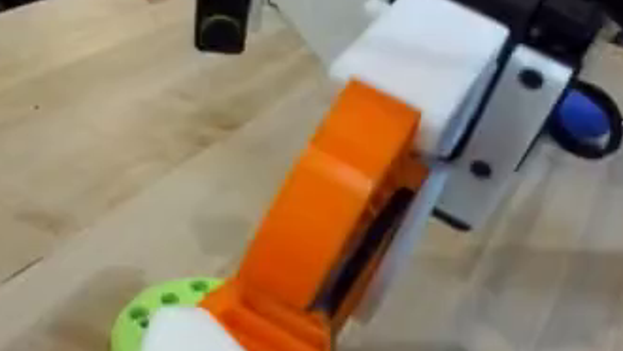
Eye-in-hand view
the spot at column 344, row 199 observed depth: 14 cm
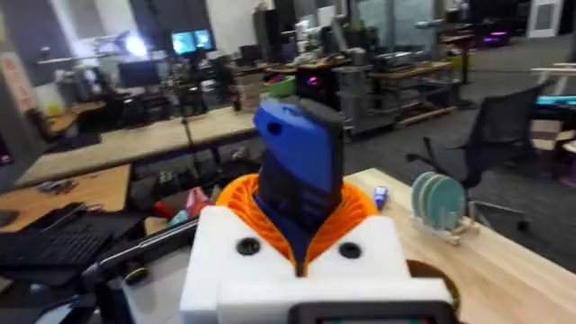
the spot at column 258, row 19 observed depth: 526 cm
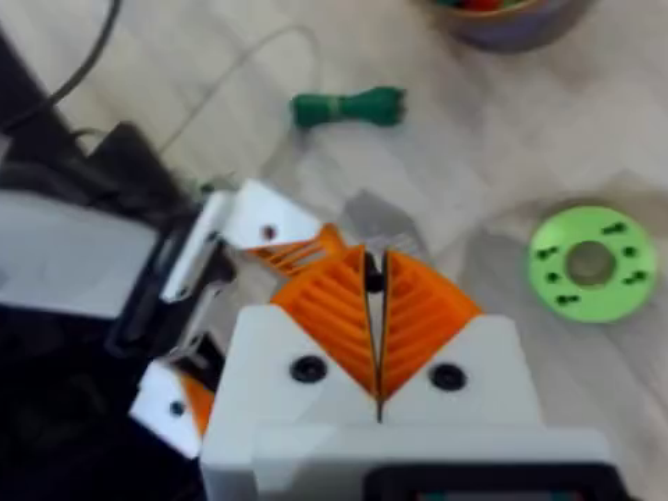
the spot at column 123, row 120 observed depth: 54 cm
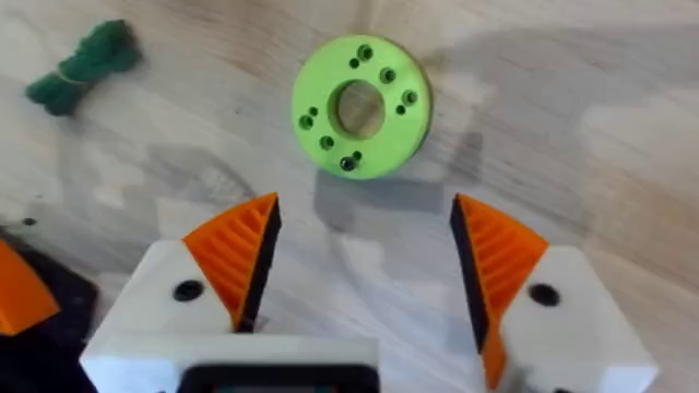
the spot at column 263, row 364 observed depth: 11 cm
